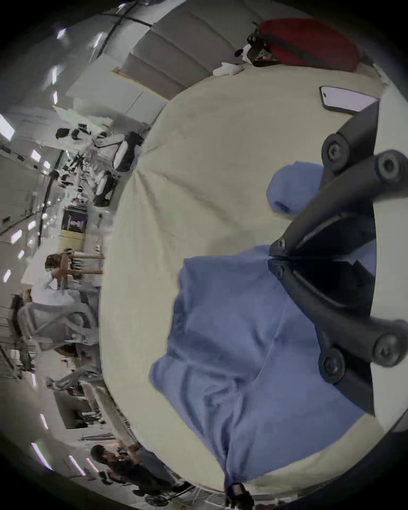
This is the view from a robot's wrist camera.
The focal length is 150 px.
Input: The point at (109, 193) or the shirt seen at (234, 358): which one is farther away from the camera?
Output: the point at (109, 193)
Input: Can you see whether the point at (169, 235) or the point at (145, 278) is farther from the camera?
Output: the point at (145, 278)
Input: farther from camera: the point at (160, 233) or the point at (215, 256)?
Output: the point at (160, 233)
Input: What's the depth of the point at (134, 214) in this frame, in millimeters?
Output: 439 millimetres
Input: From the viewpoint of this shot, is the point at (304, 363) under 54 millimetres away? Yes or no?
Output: no
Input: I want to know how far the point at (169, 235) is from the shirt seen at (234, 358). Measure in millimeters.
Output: 242 millimetres
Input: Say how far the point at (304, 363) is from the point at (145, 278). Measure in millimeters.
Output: 344 millimetres
